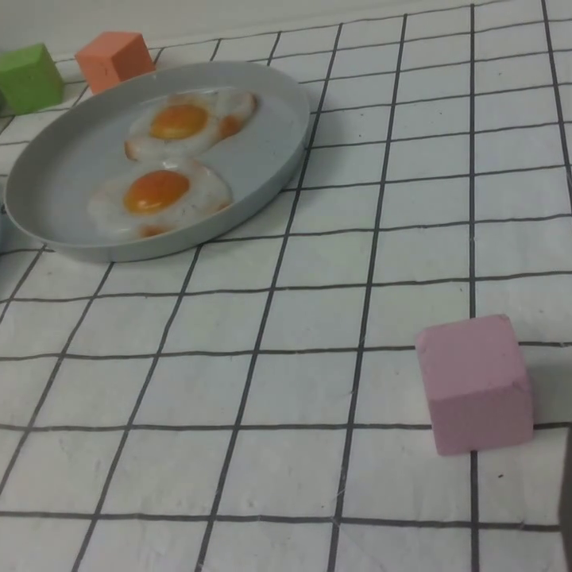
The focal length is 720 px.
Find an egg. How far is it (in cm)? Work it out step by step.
Position in the image: (188, 120)
Edges: (128, 132), (250, 117)
Apparent size = √((250 − 128)² + (132 − 117)²) = 123 px
Real size ≈ 8.2 cm
Depth = focal length × real size ÷ apparent size = 720 × 8.2 ÷ 123 = 48.0 cm
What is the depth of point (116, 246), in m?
0.369
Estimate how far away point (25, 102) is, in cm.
53.0
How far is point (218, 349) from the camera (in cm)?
32.8
